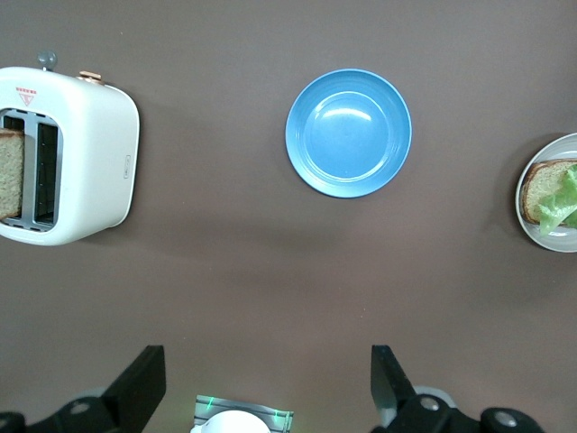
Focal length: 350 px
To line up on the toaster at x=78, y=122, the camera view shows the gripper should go up.
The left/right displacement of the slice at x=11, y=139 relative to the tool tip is thirty-three centimetres left.
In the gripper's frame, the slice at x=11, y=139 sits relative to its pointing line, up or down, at fourteen centimetres up.
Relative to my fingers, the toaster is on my left.
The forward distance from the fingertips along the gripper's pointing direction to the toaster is twenty-eight centimetres.
